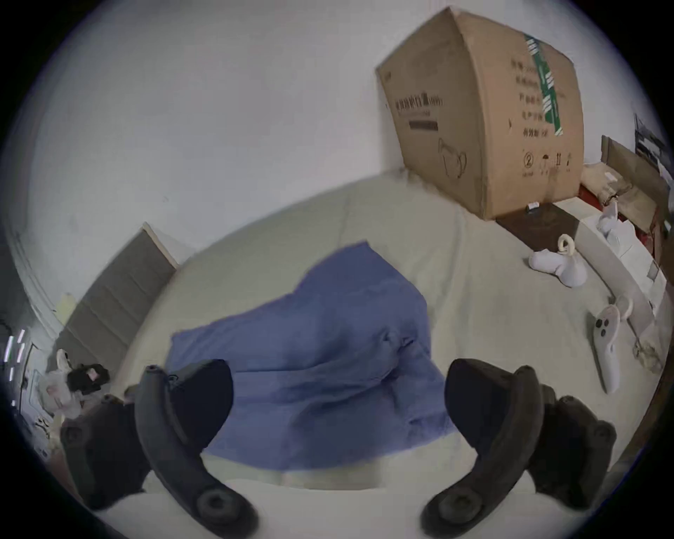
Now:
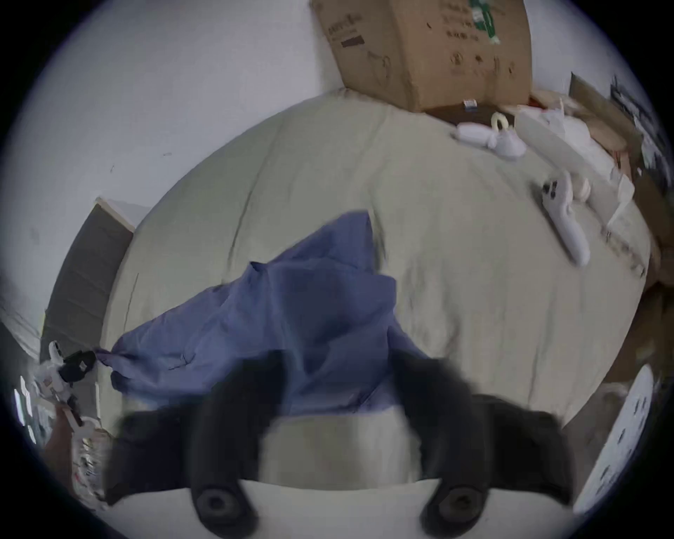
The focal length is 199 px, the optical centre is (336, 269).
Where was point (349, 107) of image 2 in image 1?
[418, 201]
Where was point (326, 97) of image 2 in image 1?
[388, 178]
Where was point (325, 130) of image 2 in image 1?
[399, 231]
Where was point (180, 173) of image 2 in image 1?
[234, 227]
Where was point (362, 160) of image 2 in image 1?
[446, 290]
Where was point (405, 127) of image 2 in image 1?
[482, 243]
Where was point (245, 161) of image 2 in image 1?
[311, 247]
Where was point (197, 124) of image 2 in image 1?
[257, 182]
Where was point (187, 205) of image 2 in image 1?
[244, 275]
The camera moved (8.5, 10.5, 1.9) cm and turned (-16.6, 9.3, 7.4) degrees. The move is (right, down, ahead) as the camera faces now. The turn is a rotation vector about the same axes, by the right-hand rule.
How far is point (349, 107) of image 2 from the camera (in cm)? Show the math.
Match in image 1: (418, 201)
Lens distortion: too large to triangulate
Estimated depth: about 46.8 cm
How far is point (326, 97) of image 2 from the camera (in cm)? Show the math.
Match in image 1: (388, 178)
Lens distortion: too large to triangulate
Estimated depth: about 62.2 cm
